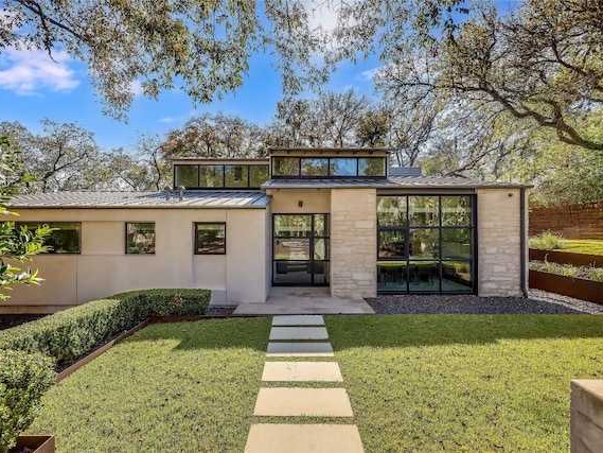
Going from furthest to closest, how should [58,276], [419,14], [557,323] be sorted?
[58,276] → [557,323] → [419,14]

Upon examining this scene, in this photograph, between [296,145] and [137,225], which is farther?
[296,145]

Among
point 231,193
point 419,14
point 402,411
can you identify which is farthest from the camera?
point 231,193

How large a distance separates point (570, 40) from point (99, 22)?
11346 millimetres

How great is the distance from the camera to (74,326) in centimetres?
554

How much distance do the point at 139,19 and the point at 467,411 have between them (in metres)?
7.83

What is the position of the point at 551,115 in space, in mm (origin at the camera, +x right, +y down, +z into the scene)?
(8331, -3707, 10939)

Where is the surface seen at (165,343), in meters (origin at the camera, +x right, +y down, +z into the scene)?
(-2.50, 2.14, 6.01)

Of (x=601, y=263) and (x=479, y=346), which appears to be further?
(x=601, y=263)

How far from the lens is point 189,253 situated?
9.41 m

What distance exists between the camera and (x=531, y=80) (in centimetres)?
967

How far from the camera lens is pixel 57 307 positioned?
9.29 m

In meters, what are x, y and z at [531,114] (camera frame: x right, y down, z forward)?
(7.38, -3.61, 10.54)

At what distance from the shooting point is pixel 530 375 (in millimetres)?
4704

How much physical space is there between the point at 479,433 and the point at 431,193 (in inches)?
305

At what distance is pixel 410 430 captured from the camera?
3447mm

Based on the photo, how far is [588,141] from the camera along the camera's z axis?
10.5 metres

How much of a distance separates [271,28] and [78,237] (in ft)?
26.3

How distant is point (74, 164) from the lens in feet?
77.6

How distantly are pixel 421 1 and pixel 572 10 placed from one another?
549 centimetres

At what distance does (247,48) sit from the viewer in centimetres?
582

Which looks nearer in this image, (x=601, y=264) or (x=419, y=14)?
(x=419, y=14)

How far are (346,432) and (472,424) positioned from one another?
1382mm
